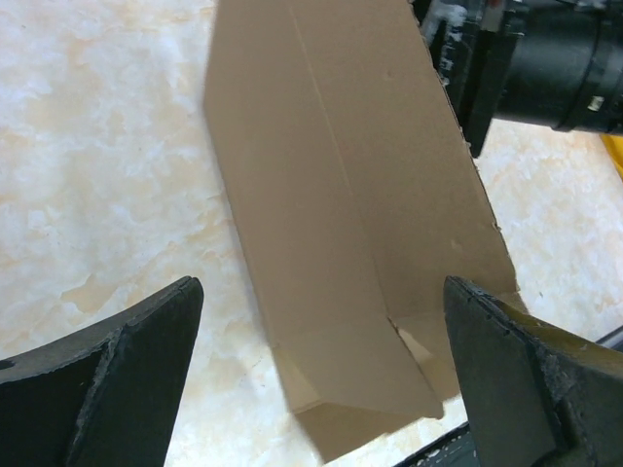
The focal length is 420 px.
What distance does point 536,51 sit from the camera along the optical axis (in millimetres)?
174

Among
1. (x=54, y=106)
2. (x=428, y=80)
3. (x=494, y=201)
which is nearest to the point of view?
(x=428, y=80)

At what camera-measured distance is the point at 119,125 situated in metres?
0.41

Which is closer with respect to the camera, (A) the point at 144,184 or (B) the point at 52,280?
(B) the point at 52,280

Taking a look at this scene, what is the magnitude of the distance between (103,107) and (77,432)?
1.315ft

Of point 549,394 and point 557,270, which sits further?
point 557,270

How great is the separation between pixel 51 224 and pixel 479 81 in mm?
352

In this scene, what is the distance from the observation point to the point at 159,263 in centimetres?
38.3

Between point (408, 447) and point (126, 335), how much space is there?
0.40m

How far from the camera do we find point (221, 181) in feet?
1.40

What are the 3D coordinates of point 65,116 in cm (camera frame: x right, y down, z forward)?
(-22.8, -10.9, 39.3)

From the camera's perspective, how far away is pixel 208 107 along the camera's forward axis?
40.9 centimetres

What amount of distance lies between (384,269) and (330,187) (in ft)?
0.16

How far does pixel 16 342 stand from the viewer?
328 mm

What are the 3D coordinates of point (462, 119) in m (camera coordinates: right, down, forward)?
(0.070, -0.053, 0.193)

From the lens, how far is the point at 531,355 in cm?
8.6

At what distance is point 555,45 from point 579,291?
1.625 feet

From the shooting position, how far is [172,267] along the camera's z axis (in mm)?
386

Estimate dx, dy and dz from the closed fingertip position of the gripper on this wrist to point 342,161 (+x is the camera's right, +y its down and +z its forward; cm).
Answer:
(1.1, -5.2, 4.2)

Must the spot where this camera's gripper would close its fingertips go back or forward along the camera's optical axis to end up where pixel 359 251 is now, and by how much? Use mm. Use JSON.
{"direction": "forward", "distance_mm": 45}

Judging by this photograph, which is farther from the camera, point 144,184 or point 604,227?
point 604,227

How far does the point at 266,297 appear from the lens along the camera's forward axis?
367 millimetres

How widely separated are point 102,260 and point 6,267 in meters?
0.07

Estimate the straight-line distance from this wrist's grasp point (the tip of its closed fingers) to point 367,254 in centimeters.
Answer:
4.7

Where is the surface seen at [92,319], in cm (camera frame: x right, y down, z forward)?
(-18.2, 7.2, 35.2)

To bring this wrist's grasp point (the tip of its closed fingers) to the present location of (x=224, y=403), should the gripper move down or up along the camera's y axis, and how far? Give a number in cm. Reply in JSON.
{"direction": "down", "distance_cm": 12.9}

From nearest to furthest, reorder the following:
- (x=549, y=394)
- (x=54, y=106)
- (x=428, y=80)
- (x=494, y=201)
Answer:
(x=549, y=394) < (x=428, y=80) < (x=54, y=106) < (x=494, y=201)
